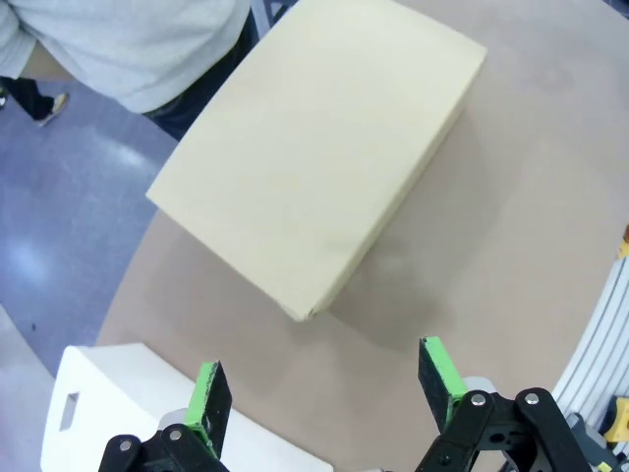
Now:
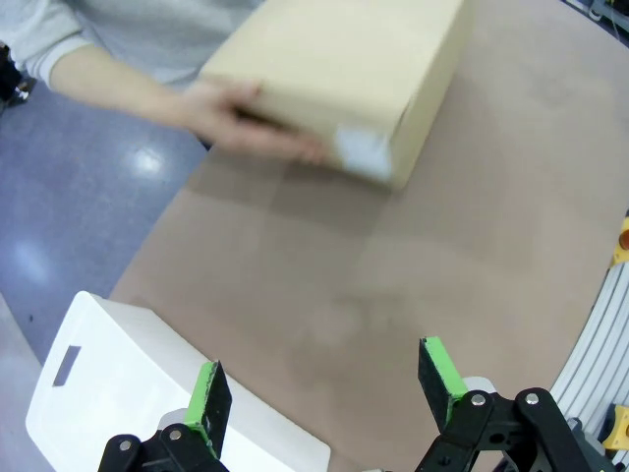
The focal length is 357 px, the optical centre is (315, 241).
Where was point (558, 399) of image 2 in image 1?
[558, 397]
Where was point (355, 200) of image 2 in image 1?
hidden
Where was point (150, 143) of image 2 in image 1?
[132, 136]
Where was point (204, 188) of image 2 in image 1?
hidden
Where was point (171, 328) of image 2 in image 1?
[165, 361]
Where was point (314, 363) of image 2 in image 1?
[311, 389]
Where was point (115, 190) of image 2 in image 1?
[102, 189]
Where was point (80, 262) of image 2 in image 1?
[74, 265]
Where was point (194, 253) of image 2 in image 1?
[178, 283]
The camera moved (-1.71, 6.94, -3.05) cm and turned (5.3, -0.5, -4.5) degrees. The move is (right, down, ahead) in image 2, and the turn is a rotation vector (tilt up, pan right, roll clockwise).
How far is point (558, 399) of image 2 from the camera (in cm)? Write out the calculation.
In image 1: (558, 397)
Lens distortion: too large to triangulate
Depth by eye ≈ 47.1 cm
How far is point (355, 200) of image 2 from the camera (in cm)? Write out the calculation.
In image 1: hidden, so can't triangulate
Depth by eye ≈ 46.9 cm
